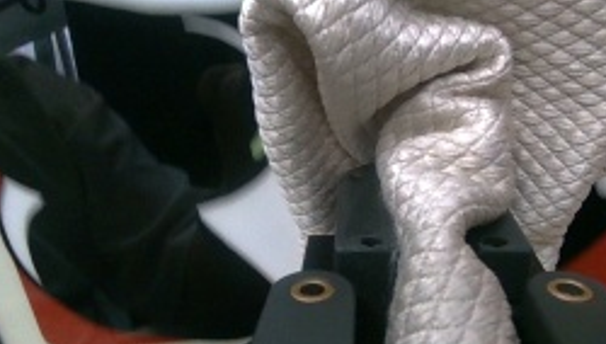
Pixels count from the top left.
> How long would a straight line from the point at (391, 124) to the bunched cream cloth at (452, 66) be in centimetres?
1.4
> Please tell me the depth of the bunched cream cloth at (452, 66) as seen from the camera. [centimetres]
8.3
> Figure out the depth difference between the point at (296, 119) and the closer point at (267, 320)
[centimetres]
2.4
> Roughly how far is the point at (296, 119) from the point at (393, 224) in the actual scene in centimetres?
2.4
